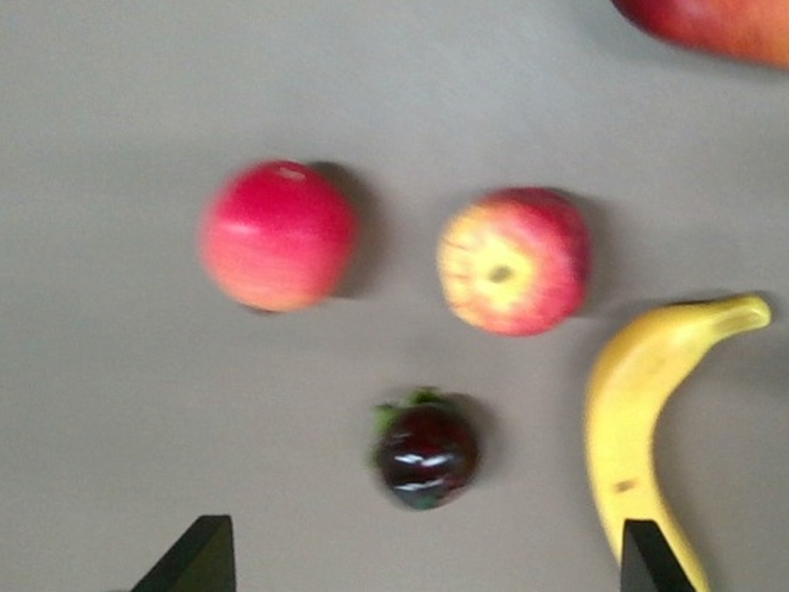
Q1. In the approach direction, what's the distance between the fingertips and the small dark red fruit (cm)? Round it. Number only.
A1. 18

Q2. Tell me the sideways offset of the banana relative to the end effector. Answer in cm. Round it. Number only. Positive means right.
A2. 10

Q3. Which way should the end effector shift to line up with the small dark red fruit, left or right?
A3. left

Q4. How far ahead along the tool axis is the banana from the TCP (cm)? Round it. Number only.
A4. 16

